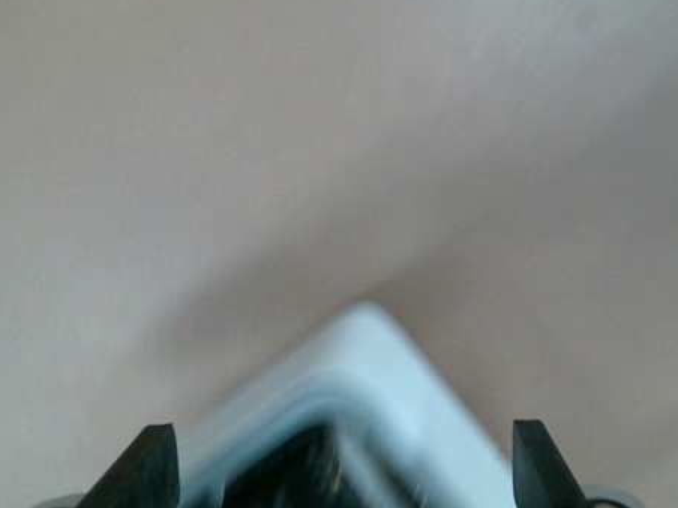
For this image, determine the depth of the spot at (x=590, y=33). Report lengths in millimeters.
267
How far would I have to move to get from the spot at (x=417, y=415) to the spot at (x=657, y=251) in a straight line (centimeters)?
15
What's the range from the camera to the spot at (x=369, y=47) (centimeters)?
28
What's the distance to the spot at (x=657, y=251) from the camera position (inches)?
11
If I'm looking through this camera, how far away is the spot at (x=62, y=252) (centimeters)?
32
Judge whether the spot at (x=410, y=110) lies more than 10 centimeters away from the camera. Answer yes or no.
Yes.
